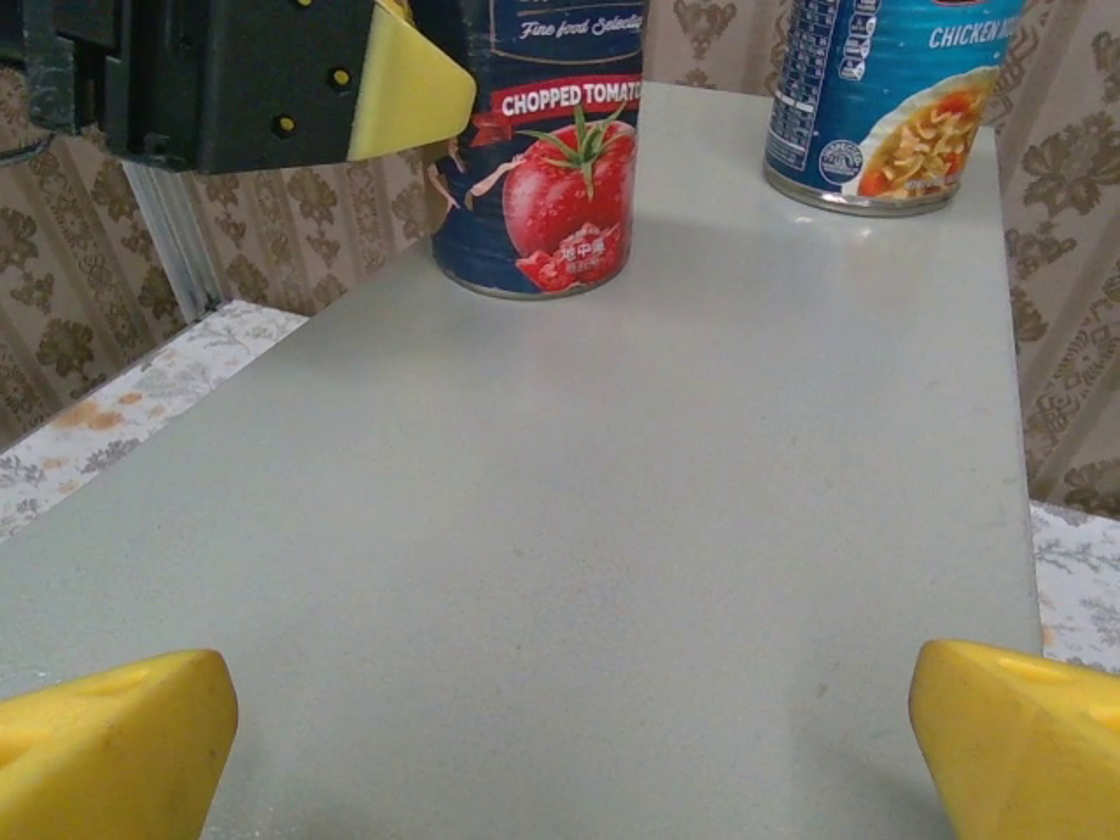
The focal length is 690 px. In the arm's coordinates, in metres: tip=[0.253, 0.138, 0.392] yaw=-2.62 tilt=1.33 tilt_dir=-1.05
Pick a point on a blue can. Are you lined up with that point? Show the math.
Blue can: at (888, 79)
Spot straight below the gripper: (574, 777)
Offset right in the image ≈ 0.121 m
Offset up in the image ≈ 0.218 m
Image right, in the arm's axes = (cos(yaw), sin(yaw)) = (cos(-2.62), sin(-2.62)) = (-0.867, -0.498)
Image up, in the arm's axes = (-sin(yaw), cos(yaw)) = (0.498, -0.867)
Move = offset right × image right + offset up × image up = 0.121 × (-0.867, -0.498) + 0.218 × (0.498, -0.867) = (0.004, -0.249) m
Goal = tip + move = (0.253, 0.138) + (0.004, -0.249) = (0.257, -0.111) m
Length of the move = √(0.004² + (-0.249)²) = 0.249 m
Lined up (within 0.02 m)? 0.249 ≥ 0.02, so no
